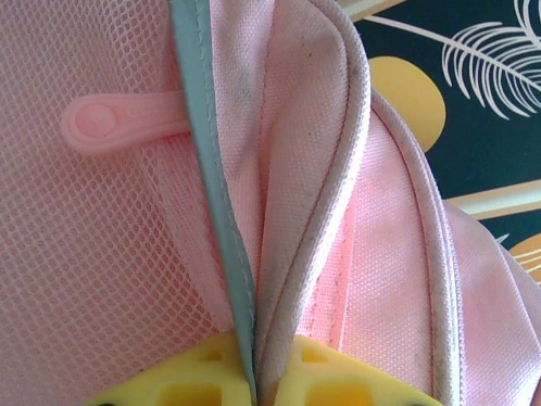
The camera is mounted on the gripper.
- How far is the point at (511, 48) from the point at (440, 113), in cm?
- Just about 12.4 cm.
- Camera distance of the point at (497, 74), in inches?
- I'd say 24.8 in.
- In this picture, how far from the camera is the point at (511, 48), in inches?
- It's about 24.3 in away.
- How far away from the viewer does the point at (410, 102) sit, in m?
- The point at (410, 102) sits about 0.682 m away.
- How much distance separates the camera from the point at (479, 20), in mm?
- Somewhere near 625 mm.
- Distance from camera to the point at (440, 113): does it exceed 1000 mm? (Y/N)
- N.
